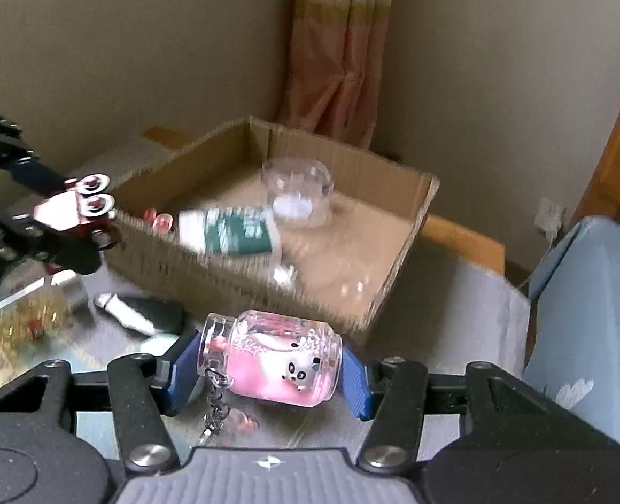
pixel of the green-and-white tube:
(234, 232)
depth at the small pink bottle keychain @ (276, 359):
12.5 cm
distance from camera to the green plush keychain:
not visible
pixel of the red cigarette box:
not in view
